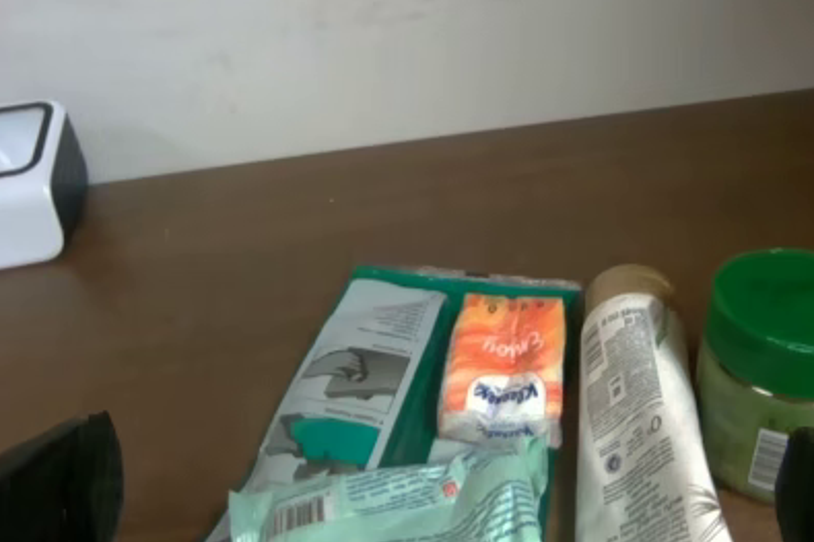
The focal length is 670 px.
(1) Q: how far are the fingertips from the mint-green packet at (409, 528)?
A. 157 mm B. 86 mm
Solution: A
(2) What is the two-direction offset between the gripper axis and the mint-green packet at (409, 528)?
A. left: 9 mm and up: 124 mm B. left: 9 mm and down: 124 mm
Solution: B
